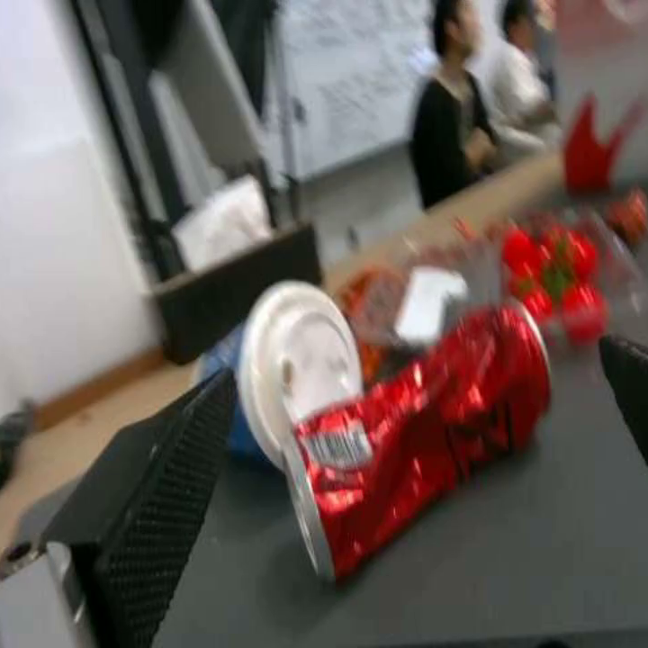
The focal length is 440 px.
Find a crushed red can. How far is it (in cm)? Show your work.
Position in the image: (368, 464)
Edges: (297, 517), (546, 351)
Apparent span = √((546 − 297)² + (517 − 351)²) = 299 px
Real span ≈ 13.0 cm
Distance = focal length × real span ÷ apparent span = 440 × 13.0 ÷ 299 = 19.1 cm
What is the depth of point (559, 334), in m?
0.29
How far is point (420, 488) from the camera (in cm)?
21.2
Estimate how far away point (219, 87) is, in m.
1.18
